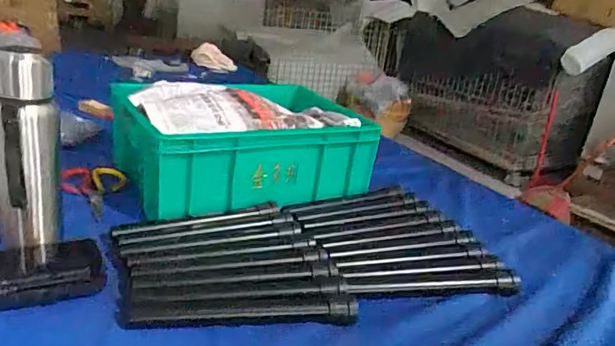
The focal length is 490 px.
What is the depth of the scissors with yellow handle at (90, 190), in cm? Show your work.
Opposite edges: (60, 172), (103, 204)
Physical span ≈ 8.7 cm
Span in the image = √((103 - 60)² + (204 - 172)²) = 54 px
Depth = focal length × physical span / span in the image = 490 × 8.7 / 54 = 78.9 cm
